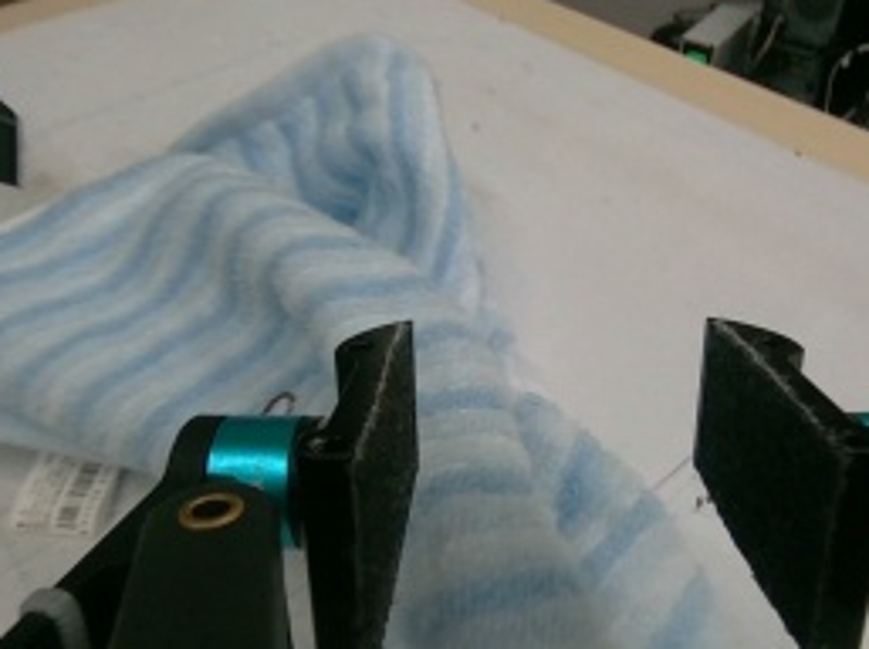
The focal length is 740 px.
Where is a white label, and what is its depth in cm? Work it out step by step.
Pixel: (72, 495)
Edge pixels: (57, 533), (73, 461)
Apparent size = √((73 - 57)² + (533 - 461)²) = 74 px
True size ≈ 2.2 cm
Depth = focal length × true size / apparent size = 740 × 2.2 / 74 = 22.0 cm
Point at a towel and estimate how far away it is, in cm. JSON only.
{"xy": [512, 542], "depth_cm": 16.4}
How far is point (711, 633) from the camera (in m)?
0.169
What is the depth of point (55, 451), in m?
0.215
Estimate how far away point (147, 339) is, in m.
0.221
